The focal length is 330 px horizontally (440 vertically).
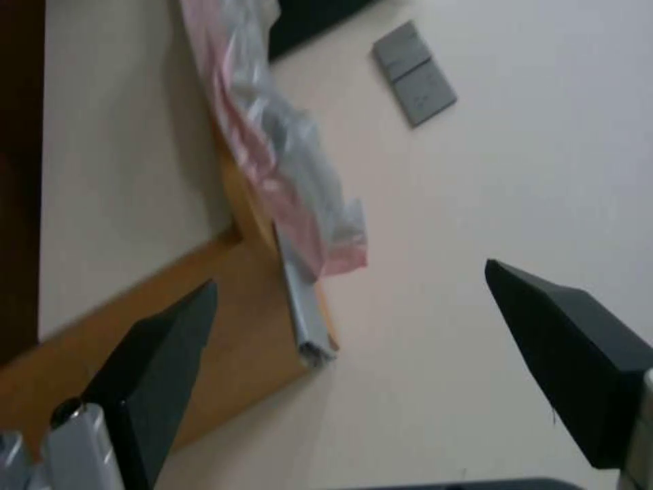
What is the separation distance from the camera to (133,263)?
0.227 m

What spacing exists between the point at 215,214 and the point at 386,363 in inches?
13.51

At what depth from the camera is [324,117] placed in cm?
64.0

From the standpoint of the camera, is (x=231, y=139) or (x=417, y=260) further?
(x=417, y=260)

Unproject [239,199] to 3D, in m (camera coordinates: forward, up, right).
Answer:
(0.202, 0.022, -0.054)

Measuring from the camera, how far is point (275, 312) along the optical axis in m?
0.304

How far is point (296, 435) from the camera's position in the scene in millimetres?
482

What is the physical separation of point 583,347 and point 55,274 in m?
0.305

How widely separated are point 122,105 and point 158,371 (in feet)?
0.841

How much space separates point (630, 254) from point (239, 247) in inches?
21.66

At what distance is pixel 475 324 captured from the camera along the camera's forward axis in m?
0.478

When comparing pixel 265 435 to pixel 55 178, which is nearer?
pixel 55 178

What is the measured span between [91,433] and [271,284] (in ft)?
0.654

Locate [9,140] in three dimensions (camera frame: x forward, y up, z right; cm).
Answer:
(49.3, 12.2, -48.0)

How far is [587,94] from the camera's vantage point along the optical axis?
0.546 metres

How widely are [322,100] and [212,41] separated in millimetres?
467

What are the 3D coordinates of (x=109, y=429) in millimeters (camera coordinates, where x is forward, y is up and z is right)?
(72, -30, -48)

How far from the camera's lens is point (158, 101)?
266mm

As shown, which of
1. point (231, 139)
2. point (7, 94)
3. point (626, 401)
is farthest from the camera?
point (7, 94)

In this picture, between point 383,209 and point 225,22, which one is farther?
point 383,209

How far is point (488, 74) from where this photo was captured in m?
0.594

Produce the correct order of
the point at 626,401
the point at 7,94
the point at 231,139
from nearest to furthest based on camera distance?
the point at 626,401 → the point at 231,139 → the point at 7,94

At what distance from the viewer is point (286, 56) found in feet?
2.308
